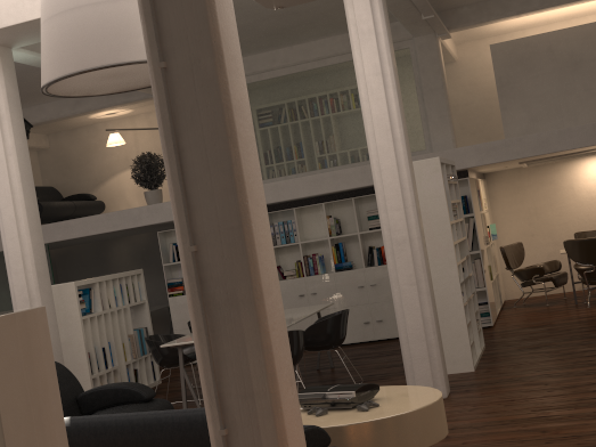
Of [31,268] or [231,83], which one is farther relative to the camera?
[31,268]

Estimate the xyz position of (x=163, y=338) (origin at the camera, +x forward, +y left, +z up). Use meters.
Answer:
(13.81, 1.85, -1.58)

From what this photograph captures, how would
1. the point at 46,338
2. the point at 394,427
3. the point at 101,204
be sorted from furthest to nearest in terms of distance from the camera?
the point at 101,204
the point at 394,427
the point at 46,338

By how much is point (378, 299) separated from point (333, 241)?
4.28 feet

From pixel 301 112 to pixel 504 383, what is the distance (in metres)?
7.93

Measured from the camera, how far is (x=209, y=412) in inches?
203

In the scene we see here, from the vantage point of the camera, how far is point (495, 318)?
17.5 meters

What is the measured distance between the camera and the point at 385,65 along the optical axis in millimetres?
11275

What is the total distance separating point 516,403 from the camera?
10.4 meters

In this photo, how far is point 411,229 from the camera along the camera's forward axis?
36.9 ft

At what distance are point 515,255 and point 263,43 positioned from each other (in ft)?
21.2

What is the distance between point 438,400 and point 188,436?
2.92 metres

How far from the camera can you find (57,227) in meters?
18.3

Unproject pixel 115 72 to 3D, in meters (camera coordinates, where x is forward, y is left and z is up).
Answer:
(8.47, 1.54, 1.28)

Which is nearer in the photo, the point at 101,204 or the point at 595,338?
the point at 595,338

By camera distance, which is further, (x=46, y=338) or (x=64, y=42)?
(x=64, y=42)

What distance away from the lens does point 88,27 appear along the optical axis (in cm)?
823

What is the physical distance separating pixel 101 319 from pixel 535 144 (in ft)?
23.9

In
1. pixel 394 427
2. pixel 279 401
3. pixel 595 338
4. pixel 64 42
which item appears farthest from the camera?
pixel 595 338

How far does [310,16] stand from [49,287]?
6.12 meters

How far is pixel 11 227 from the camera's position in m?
12.4

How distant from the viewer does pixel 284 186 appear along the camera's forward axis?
678 inches

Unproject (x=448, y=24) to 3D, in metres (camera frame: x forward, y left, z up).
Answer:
(17.40, -2.49, 3.33)
